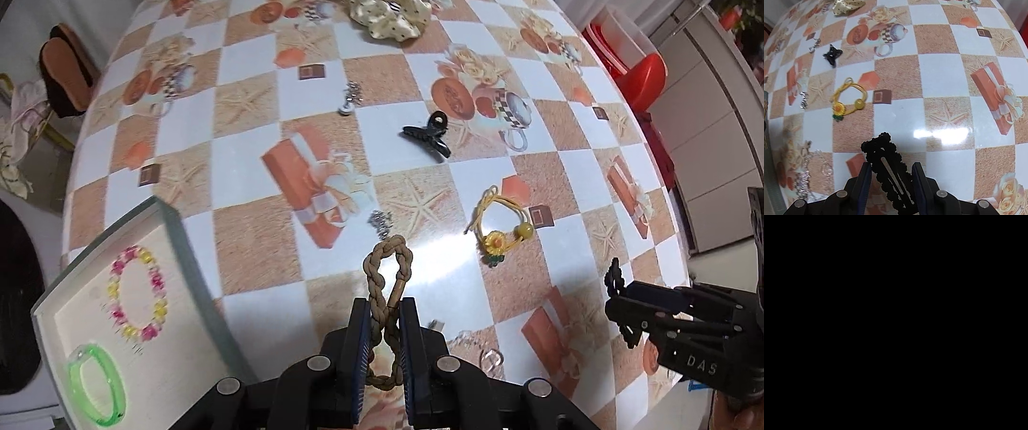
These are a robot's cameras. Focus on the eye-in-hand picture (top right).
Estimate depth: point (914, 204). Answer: 103 millimetres
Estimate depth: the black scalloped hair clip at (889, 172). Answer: 113 millimetres
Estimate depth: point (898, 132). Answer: 173 millimetres
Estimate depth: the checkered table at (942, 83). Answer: 180 millimetres
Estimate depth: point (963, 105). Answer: 168 millimetres
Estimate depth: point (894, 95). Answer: 186 millimetres
